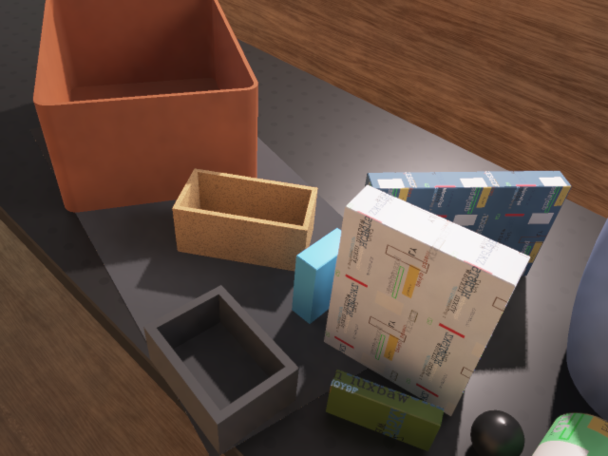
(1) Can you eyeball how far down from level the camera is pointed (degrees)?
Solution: 42
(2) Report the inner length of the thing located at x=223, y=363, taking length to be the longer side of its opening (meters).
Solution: 0.09
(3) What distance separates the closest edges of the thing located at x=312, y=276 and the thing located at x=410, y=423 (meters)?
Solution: 0.08
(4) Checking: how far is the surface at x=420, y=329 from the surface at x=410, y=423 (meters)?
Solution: 0.07
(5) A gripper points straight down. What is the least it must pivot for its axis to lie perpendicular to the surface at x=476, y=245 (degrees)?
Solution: 0
